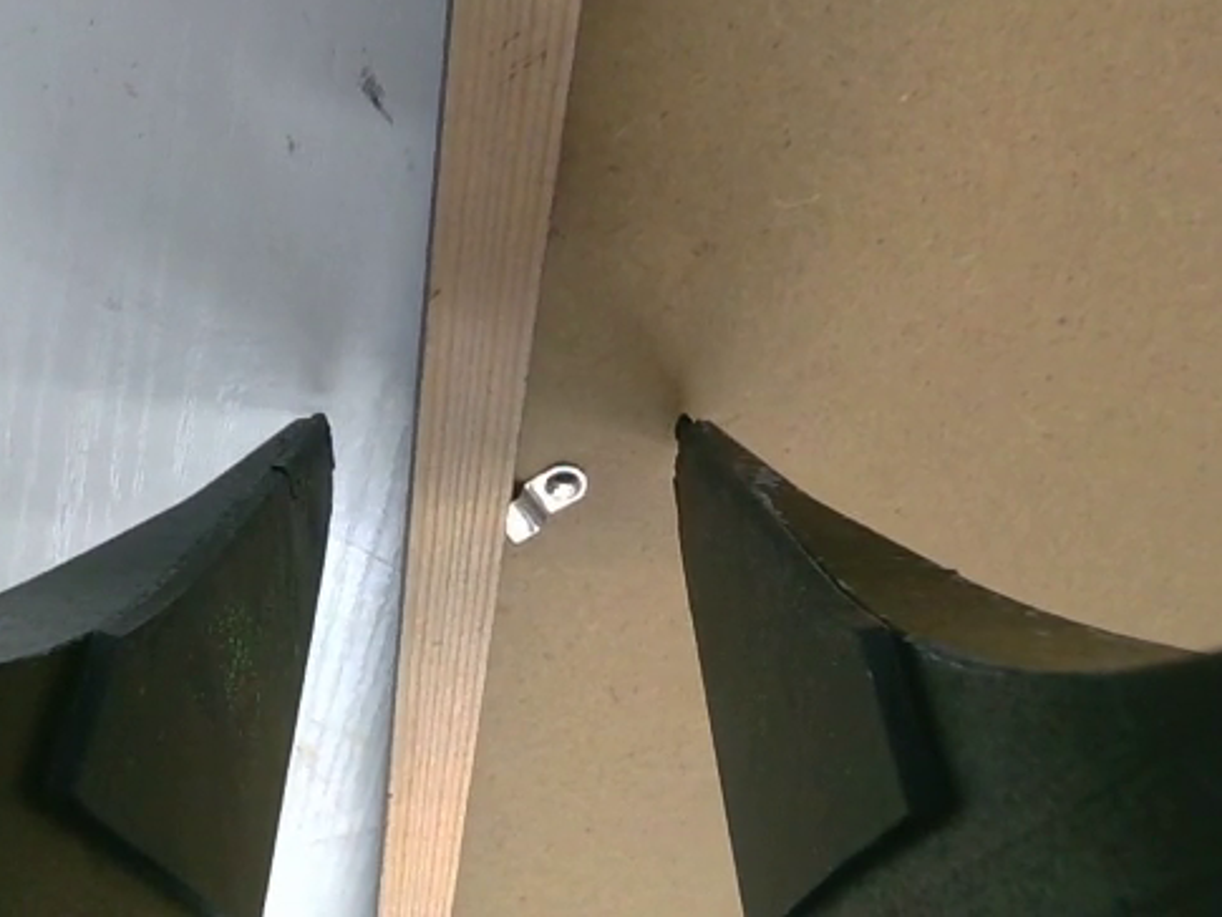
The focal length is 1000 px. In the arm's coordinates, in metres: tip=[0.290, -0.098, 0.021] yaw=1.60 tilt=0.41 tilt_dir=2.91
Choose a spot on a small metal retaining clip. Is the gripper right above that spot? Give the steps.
Small metal retaining clip: at (550, 502)
Spot straight below the gripper: (492, 454)
Error right in the picture: about 0.009 m
Error up in the picture: about -0.010 m
Picture right, in the arm's axes = (cos(yaw), sin(yaw)) = (cos(1.60), sin(1.60)) = (-0.029, 1.000)
Picture up, in the arm's axes = (-sin(yaw), cos(yaw)) = (-1.000, -0.029)
Move = error right * picture right + error up * picture up = 0.009 * (-0.029, 1.000) + (-0.010) * (-1.000, -0.029) = (0.010, 0.009) m
Target = tip + move = (0.290, -0.098) + (0.010, 0.009) = (0.300, -0.089) m
Distance to move = sqrt(0.010^2 + 0.009^2) = 0.013 m
Lined up (within 0.02 m)? 0.013 < 0.02, so yes
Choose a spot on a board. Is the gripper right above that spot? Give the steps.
Board: at (910, 162)
Spot straight below the gripper: (492, 454)
Error right in the picture: about 0.058 m
Error up in the picture: about 0.043 m
Picture right, in the arm's axes = (cos(yaw), sin(yaw)) = (cos(1.60), sin(1.60)) = (-0.029, 1.000)
Picture up, in the arm's axes = (-sin(yaw), cos(yaw)) = (-1.000, -0.029)
Move = error right * picture right + error up * picture up = 0.058 * (-0.029, 1.000) + 0.043 * (-1.000, -0.029) = (-0.045, 0.057) m
Target = tip + move = (0.290, -0.098) + (-0.045, 0.057) = (0.245, -0.041) m
Distance to move = sqrt((-0.045)^2 + 0.057^2) = 0.073 m
Lined up (within 0.02 m)? 0.073 >= 0.02, so no
